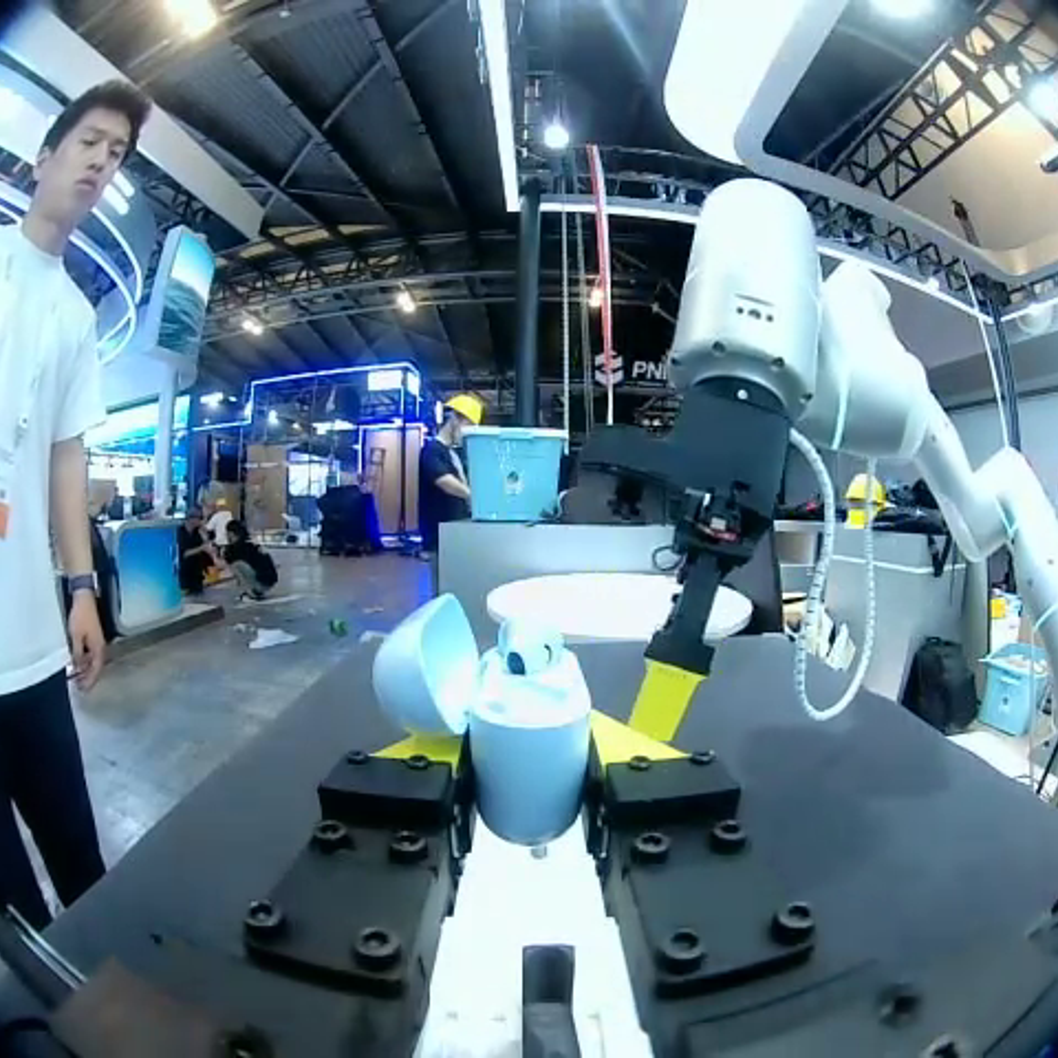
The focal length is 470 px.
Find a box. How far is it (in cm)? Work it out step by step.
Position in the image: (514, 461)
Edge pixels: (470, 474), (558, 474)
Size in the image = 558 - 470 = 88 px
True size ≈ 30.2 cm
Depth = focal length × true size / size in the image = 470 × 30.2 / 88 = 161.3 cm
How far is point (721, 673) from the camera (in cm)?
54.1
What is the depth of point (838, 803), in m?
0.244
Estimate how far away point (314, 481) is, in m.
5.000
